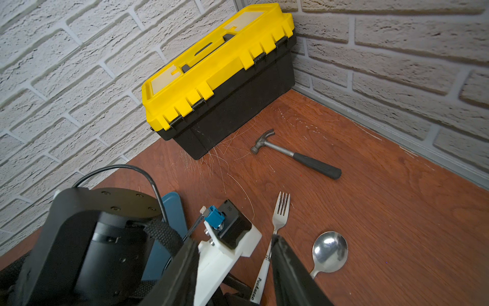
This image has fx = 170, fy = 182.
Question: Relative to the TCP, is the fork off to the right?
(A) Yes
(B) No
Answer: (A)

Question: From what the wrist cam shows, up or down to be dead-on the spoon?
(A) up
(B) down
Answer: (B)

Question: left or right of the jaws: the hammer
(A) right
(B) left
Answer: (A)

